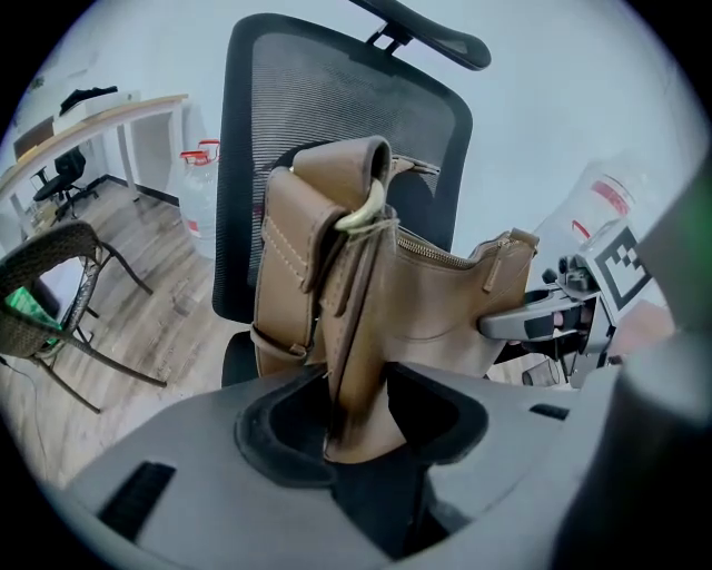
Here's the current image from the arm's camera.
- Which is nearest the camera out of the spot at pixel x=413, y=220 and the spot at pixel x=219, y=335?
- the spot at pixel x=413, y=220
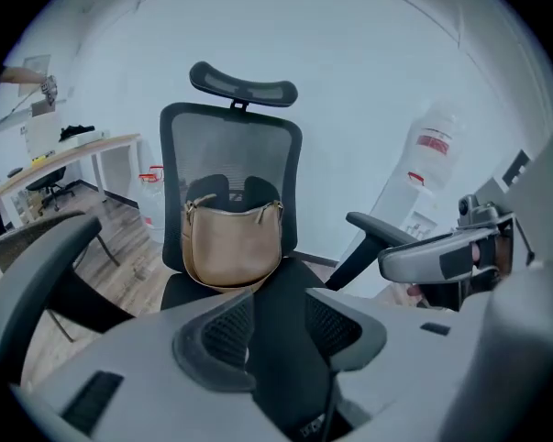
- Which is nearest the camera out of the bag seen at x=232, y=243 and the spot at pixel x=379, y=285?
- the bag seen at x=232, y=243
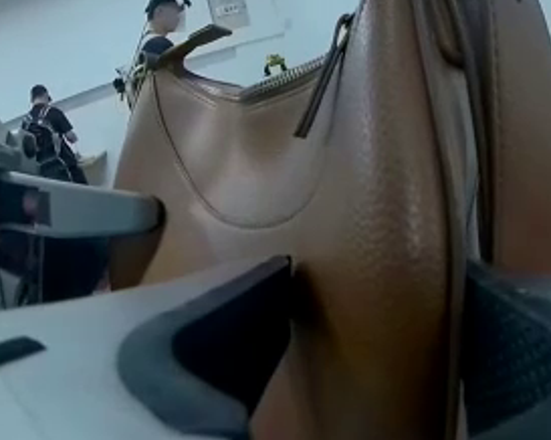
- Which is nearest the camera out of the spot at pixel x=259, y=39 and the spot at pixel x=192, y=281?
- the spot at pixel x=192, y=281
